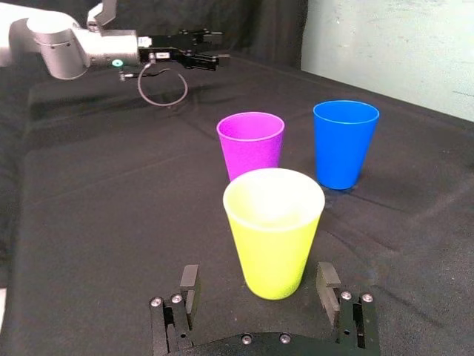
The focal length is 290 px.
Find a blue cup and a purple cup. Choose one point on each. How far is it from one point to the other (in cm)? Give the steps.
Blue cup: pixel (343, 155), depth: about 28.9 cm
Purple cup: pixel (250, 131), depth: about 31.1 cm
Gap in the image plane: about 9.5 cm
Depth gap = 31.1 - 28.9 = 2.2 cm
Straight-line distance = sqrt(gap in the image plane^2 + depth gap^2) = sqrt(9.5^2 + 2.2^2) = 9.8 cm
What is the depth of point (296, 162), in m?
0.373
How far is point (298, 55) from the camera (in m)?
0.961
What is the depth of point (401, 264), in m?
0.237
